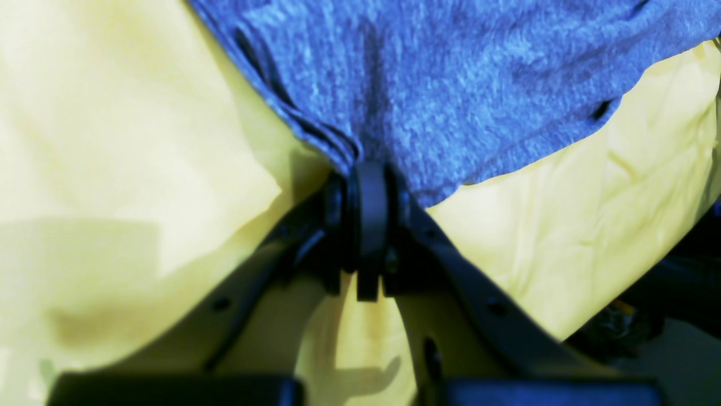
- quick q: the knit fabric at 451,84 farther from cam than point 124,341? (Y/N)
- Y
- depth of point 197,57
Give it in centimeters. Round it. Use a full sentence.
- From the viewpoint of this photo, point 197,57 is 9cm away.
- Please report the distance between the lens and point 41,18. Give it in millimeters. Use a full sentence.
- Looking through the camera, point 41,18 is about 69mm away.
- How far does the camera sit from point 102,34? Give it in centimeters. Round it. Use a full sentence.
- Point 102,34 has a depth from the camera of 8cm.
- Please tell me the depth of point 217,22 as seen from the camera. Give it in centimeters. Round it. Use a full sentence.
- Looking through the camera, point 217,22 is about 9cm away.
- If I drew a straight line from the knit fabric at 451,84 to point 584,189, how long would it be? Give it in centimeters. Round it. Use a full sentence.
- The Euclidean distance from the knit fabric at 451,84 to point 584,189 measures 14cm.
